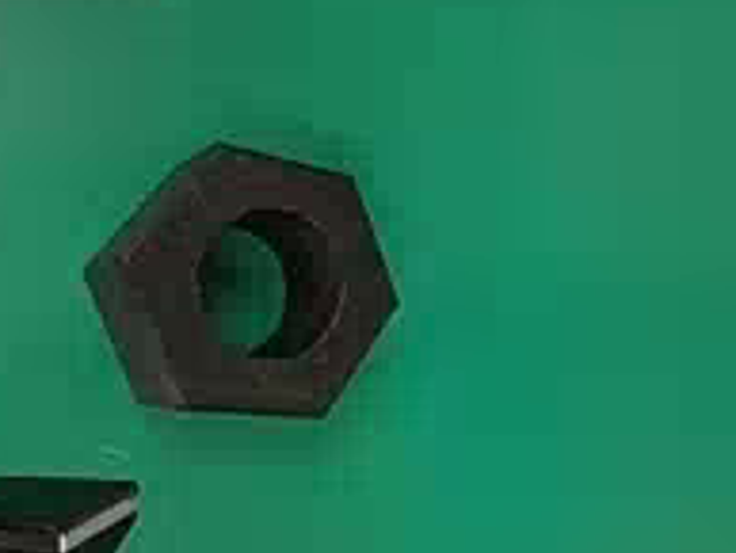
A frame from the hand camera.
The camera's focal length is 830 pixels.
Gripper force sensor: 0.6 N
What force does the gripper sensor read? The gripper force sensor reads 0.6 N.
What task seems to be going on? Possibly picking up a nut.
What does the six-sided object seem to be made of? It seems to be made of dark metal.
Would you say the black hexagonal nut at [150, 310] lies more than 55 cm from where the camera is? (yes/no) no
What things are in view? A dark hex nut on a green surface, and part of a black object with a light edge, likely the gripper, in the bottom-left corner.
